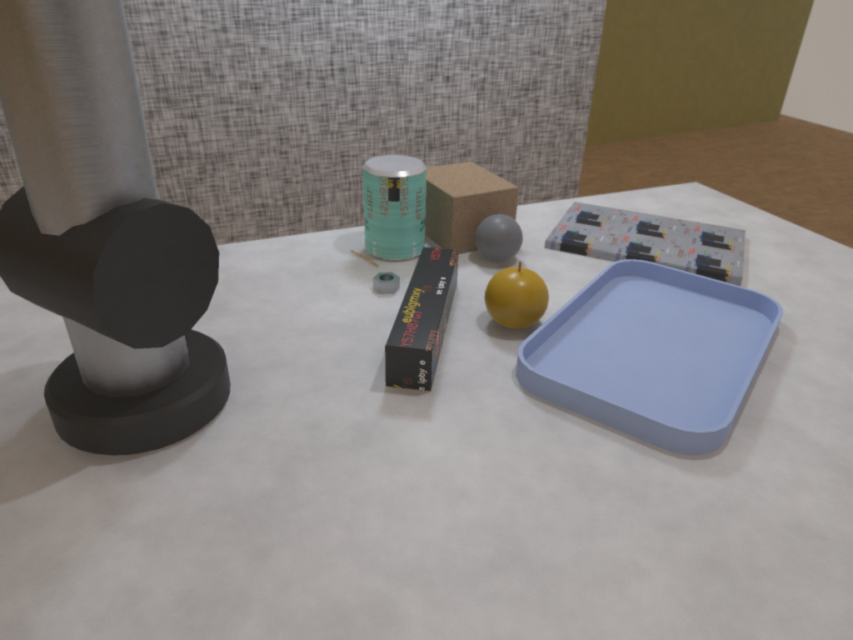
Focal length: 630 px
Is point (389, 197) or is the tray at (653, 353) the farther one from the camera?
point (389, 197)
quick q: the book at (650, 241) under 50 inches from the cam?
yep
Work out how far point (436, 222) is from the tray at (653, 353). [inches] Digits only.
12.7
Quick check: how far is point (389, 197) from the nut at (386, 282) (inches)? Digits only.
4.1
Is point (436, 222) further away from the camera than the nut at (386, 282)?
yep
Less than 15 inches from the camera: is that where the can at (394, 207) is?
nope
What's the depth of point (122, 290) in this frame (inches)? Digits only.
15.9
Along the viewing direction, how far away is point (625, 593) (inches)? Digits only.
14.7
